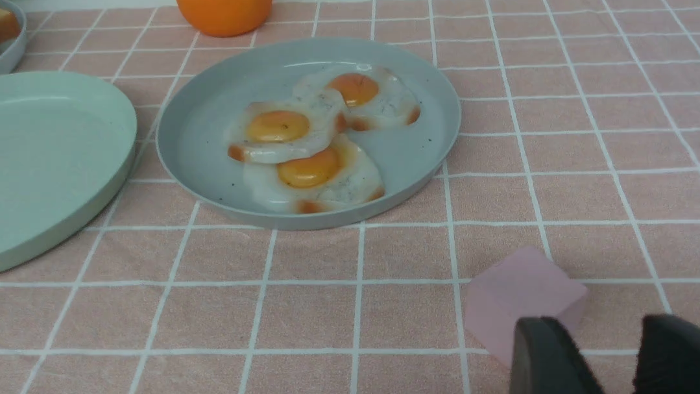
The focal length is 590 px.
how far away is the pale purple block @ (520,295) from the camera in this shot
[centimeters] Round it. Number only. 23
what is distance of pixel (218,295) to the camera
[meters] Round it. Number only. 0.29
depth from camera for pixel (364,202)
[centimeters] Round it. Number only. 32
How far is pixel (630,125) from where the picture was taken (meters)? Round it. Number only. 0.37
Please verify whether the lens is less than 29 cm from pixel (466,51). No
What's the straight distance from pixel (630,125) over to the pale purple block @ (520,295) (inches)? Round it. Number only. 8
